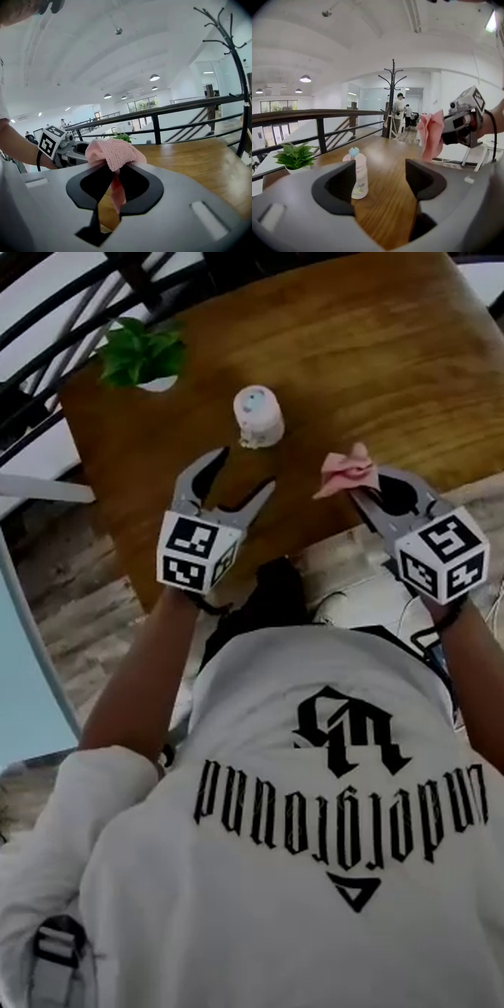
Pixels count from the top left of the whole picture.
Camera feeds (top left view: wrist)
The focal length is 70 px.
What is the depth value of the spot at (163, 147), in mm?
Approximately 564 millimetres
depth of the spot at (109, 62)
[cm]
Approximately 290.3 centimetres
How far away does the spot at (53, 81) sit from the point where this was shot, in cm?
Approximately 237.1 centimetres
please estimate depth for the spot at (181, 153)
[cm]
Approximately 43.0 centimetres
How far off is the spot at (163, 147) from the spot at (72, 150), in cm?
Approximately 60.6 centimetres
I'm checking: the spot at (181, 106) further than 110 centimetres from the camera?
No
